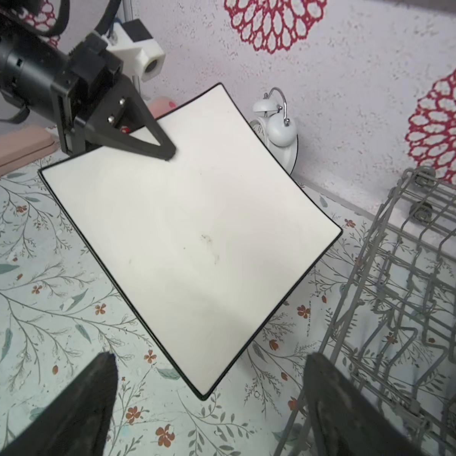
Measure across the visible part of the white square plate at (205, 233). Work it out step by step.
Actual size ≈ 20.6 cm
Edge pixels: (117, 288), (281, 167)
Size in pixels = √((281 - 117)² + (288 - 167)²) = 204 px
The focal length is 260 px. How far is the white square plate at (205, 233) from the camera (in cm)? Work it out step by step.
Depth = focal length × actual size / size in pixels = 260 × 20.6 / 204 = 26.3 cm
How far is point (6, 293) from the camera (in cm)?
31.4
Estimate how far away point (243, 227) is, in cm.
25.4
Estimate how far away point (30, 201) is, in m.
0.417
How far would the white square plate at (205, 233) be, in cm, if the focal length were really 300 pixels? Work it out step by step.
Depth = focal length × actual size / size in pixels = 300 × 20.6 / 204 = 30.3 cm
